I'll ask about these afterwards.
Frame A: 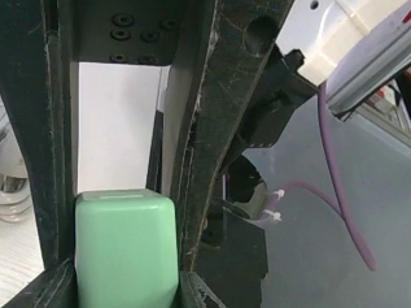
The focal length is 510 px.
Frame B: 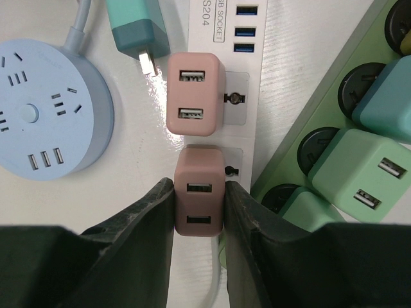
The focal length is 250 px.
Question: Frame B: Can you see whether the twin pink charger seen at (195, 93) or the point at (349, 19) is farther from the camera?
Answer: point at (349, 19)

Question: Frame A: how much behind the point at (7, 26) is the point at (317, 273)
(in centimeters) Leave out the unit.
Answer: 40.8

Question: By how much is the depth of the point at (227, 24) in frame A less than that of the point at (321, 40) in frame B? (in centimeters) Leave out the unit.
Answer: 5.1

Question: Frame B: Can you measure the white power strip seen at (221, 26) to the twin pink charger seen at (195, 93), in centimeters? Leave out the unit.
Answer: 5.7

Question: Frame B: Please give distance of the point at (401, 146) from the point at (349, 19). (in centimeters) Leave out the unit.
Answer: 10.6

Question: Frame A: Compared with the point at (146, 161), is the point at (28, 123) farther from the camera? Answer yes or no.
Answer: No

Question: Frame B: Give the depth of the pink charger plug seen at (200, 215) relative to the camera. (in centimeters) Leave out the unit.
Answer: 12.9

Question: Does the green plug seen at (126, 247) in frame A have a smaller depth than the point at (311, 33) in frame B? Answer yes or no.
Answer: Yes

